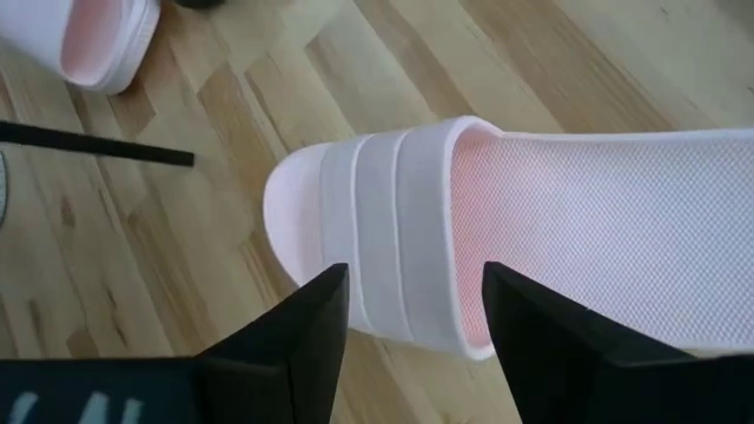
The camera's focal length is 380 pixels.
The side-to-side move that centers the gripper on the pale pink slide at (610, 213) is 0.094 m right.
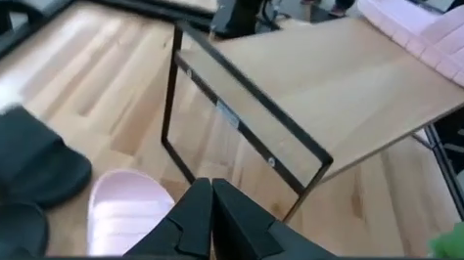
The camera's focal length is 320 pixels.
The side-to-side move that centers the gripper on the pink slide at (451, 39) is 0.307 m right.
